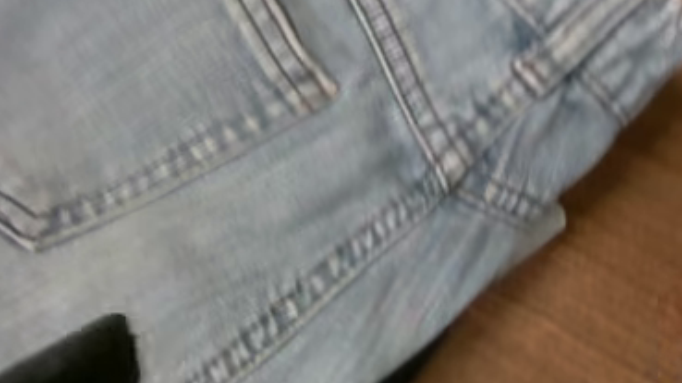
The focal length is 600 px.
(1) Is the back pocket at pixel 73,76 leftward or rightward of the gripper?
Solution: Left
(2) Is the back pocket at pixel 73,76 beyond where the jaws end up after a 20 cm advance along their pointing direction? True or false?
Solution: False
